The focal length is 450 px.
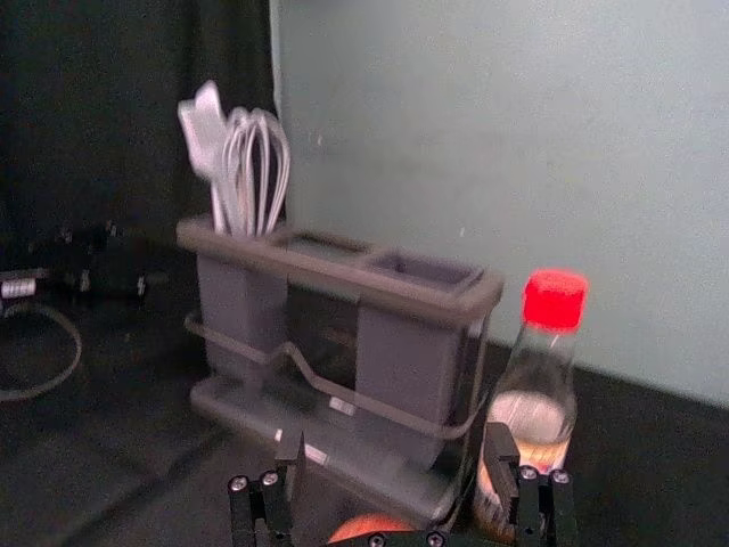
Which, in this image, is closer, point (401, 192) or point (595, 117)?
point (595, 117)

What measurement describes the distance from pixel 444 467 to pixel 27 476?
0.29 metres

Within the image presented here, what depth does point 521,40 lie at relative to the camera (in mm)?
681

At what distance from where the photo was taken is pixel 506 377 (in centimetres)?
25.5

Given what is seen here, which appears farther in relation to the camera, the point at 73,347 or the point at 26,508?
the point at 73,347

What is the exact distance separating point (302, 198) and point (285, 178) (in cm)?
67.2

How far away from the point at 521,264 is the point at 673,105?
314mm

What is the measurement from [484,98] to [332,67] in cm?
30.5

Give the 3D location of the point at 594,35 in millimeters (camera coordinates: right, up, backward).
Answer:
(328, 340, -633)

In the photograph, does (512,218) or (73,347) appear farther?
(512,218)

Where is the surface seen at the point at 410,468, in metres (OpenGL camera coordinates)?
(0.033, -0.135, -0.311)

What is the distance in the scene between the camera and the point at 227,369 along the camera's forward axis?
36.4 cm

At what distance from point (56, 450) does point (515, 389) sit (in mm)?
338

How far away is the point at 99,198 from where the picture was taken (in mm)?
805

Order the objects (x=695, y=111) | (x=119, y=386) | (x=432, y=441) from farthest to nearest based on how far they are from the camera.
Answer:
(x=695, y=111) > (x=119, y=386) > (x=432, y=441)

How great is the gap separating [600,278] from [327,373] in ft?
1.67

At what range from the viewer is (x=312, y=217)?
0.98 meters

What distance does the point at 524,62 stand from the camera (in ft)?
2.25

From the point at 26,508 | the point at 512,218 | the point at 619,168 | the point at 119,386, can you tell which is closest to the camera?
the point at 26,508

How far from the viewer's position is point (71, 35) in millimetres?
698

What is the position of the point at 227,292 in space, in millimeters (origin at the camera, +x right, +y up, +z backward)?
(-101, -13, -332)

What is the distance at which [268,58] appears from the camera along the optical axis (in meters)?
0.88

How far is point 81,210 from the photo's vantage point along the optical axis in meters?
0.79
